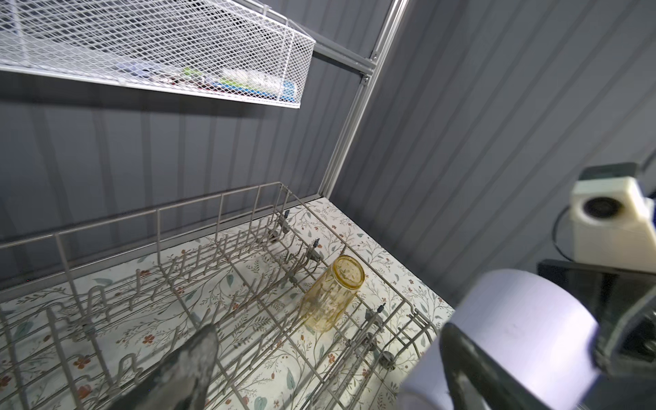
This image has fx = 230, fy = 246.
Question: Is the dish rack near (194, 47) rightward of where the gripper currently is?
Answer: no

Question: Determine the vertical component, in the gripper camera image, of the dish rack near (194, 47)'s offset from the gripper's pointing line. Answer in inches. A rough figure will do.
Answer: 5 inches up

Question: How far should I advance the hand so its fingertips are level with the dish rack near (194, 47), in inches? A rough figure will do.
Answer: 10 inches

